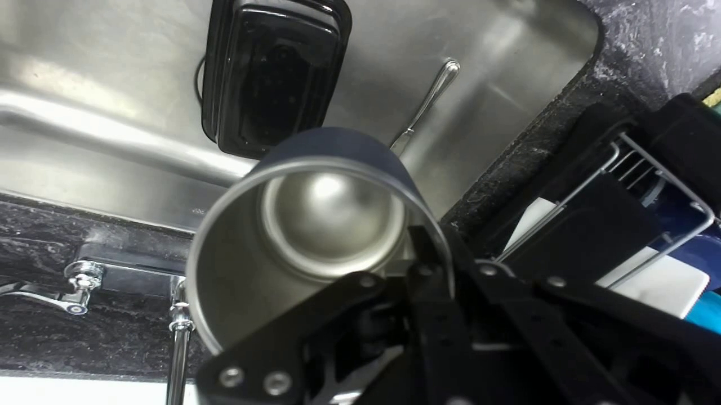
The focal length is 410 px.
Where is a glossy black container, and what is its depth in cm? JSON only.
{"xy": [276, 38], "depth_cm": 40.8}
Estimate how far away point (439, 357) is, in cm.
8.2
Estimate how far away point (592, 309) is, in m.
0.109
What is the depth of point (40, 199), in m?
0.424
